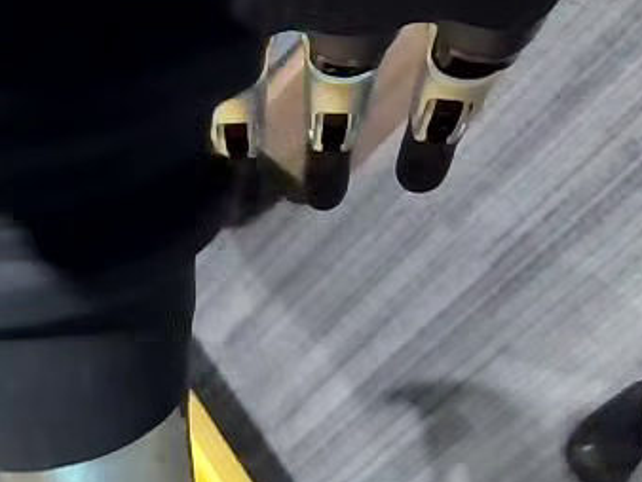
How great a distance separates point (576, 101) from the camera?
2.130 feet

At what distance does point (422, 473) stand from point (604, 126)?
0.392 m

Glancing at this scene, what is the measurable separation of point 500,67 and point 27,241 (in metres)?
0.121

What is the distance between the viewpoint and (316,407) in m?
0.671

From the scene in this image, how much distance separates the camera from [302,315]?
70.7cm

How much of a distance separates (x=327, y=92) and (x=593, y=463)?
52.9 cm

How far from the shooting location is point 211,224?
2.18 inches

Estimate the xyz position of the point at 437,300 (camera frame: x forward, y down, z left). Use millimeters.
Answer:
(651, 67, -126)

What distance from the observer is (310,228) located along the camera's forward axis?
2.395ft

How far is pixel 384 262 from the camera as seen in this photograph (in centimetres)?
68.4

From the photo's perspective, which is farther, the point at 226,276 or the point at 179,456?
the point at 226,276

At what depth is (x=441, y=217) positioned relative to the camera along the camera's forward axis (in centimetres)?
67.2

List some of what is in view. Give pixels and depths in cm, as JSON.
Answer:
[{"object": "grey plank floor", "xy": [637, 141], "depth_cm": 61.9}]

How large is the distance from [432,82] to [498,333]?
520mm

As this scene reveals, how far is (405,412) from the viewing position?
63.2 cm

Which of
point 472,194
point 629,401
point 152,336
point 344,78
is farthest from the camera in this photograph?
point 472,194

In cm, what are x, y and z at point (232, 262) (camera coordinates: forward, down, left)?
(76.2, 2.8, 11.7)

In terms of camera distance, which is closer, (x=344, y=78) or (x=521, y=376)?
(x=344, y=78)
